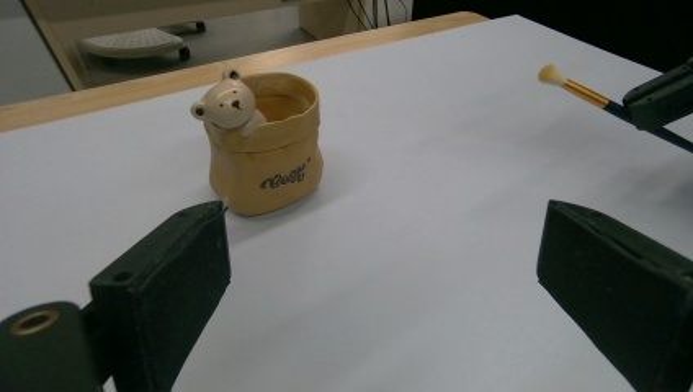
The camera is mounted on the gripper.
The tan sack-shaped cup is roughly 73 mm across.
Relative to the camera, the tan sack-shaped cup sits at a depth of 221 mm.
